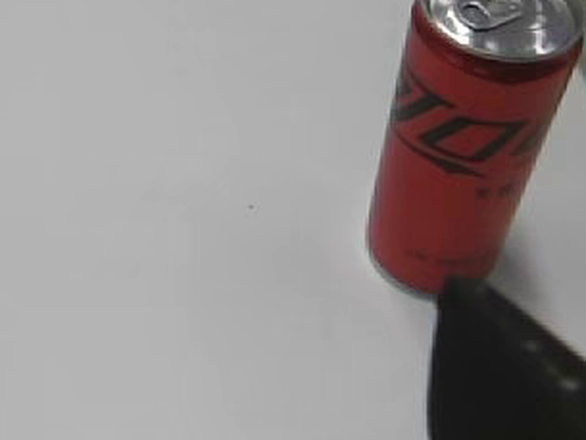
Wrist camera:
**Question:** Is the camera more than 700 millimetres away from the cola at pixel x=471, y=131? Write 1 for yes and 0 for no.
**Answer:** 0

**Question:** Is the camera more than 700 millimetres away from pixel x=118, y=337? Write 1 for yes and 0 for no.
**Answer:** 0

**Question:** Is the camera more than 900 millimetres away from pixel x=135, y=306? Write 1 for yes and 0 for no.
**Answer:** 0

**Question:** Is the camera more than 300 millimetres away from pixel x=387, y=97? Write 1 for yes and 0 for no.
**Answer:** 1

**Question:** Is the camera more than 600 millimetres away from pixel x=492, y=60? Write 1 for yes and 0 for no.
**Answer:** 0

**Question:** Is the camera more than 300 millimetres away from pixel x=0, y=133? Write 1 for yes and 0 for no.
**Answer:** 1

